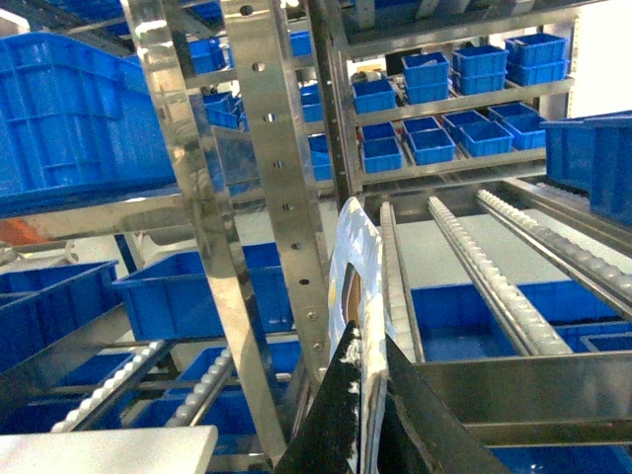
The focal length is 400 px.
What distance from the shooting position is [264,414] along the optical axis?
0.56m

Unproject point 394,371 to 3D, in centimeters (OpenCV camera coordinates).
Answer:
(1.3, 2.4, 7.4)

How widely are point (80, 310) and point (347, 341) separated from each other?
1.32 meters

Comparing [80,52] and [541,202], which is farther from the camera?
[541,202]

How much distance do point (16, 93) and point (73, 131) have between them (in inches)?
2.65

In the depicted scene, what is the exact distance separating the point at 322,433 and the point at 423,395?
0.02m

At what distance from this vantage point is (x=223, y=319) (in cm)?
48.8

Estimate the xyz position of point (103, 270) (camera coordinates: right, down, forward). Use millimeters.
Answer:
(-714, 82, 1258)

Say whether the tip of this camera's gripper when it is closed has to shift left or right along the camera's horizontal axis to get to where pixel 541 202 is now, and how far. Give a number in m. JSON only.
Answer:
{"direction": "right", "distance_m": 0.492}

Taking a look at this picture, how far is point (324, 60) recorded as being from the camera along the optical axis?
2.998 ft

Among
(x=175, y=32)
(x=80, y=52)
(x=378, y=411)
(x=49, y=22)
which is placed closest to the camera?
(x=378, y=411)

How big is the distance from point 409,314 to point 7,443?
0.66m

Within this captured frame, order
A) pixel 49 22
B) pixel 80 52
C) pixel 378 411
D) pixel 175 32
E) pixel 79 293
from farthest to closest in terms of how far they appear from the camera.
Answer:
1. pixel 79 293
2. pixel 49 22
3. pixel 80 52
4. pixel 175 32
5. pixel 378 411

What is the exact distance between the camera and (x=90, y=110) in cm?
46.0

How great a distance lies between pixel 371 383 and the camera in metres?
0.08

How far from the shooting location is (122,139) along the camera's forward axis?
19.98 inches

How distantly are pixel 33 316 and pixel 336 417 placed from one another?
1225 mm

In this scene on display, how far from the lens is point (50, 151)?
43.9cm

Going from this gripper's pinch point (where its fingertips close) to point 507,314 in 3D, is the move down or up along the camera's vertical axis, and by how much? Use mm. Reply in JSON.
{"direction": "down", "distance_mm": 72}

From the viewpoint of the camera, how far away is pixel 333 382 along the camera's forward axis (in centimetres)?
7.2

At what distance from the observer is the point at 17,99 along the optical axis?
43.0 cm

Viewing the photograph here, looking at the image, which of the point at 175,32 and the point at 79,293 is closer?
the point at 175,32

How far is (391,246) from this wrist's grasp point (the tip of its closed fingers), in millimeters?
739

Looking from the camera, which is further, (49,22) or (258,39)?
(49,22)

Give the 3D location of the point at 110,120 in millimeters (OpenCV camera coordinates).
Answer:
(-268, -153, 487)

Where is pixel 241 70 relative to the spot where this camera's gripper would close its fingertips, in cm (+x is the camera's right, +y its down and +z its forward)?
(-9.1, -19.2, 28.4)

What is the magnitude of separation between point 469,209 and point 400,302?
0.68 meters
